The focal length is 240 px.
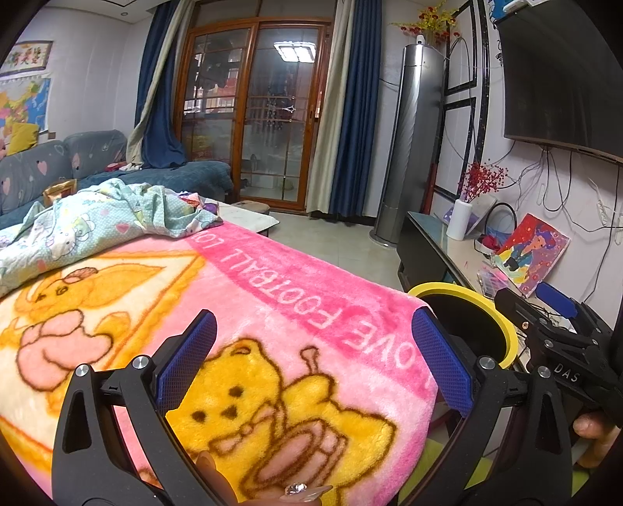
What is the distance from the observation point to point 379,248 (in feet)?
6.353

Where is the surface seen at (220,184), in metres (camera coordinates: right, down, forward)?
(-0.876, -0.610, 2.147)

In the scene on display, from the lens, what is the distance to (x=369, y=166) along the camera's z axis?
82.02 inches

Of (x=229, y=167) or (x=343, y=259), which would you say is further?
(x=229, y=167)

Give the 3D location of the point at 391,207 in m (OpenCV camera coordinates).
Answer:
(0.667, -0.336, 1.912)

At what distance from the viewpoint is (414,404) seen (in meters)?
0.187

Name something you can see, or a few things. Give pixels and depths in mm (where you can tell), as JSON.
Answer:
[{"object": "crumpled pale blue quilt", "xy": [97, 225]}, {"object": "bin", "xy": [459, 290], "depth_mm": 487}]

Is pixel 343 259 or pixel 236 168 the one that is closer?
pixel 343 259

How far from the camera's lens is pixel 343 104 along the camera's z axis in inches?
71.29

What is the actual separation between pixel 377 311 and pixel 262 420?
0.216 m

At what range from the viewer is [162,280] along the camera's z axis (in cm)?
31.8

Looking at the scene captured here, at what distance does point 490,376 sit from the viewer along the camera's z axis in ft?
0.177

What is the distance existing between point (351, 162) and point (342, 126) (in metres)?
0.337

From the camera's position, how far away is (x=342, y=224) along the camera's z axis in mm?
2340

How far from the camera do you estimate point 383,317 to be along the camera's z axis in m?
0.313

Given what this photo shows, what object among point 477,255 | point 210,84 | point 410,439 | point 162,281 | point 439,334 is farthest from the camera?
point 210,84

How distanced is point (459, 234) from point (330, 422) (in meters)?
1.167

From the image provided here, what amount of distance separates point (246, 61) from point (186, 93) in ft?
2.750
